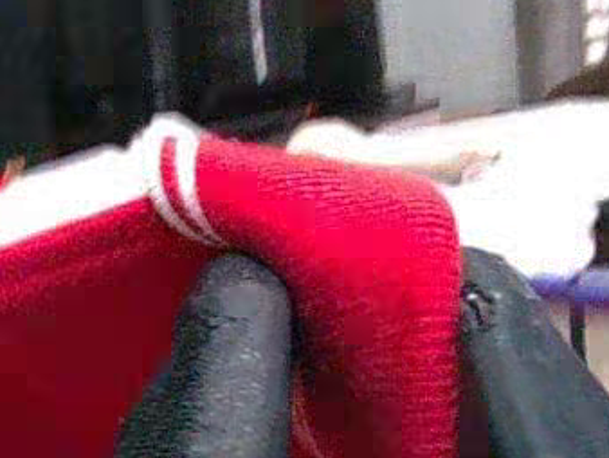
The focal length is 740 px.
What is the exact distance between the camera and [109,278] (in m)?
0.096

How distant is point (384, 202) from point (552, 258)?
0.576 meters

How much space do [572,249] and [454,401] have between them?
60.5 cm

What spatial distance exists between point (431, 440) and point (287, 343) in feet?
0.054

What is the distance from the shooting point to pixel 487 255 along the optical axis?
79mm

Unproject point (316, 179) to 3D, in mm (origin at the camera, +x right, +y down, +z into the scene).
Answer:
(1, -5, 80)

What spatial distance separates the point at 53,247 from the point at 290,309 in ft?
0.122

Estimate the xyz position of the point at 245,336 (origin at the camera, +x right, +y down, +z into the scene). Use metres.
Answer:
(-0.005, 0.010, 0.067)

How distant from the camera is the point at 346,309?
7.2 centimetres

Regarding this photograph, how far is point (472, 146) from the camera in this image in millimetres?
739

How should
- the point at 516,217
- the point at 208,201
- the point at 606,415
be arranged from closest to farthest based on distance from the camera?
the point at 606,415, the point at 208,201, the point at 516,217

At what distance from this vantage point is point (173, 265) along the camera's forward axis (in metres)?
0.093

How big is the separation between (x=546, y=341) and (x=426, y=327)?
0.43 inches

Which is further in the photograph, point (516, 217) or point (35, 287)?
point (516, 217)

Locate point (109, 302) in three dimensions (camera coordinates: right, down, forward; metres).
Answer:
(-0.026, 0.010, 0.098)

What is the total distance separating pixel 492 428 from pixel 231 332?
0.024 meters

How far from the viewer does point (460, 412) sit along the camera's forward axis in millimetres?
67

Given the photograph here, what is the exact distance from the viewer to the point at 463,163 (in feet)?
2.429

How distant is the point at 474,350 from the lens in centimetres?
6.6

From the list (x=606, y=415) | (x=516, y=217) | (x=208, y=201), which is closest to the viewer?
(x=606, y=415)

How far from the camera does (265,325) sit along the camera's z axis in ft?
0.229

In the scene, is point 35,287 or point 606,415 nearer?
point 606,415

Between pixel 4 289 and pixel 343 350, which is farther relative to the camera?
pixel 4 289
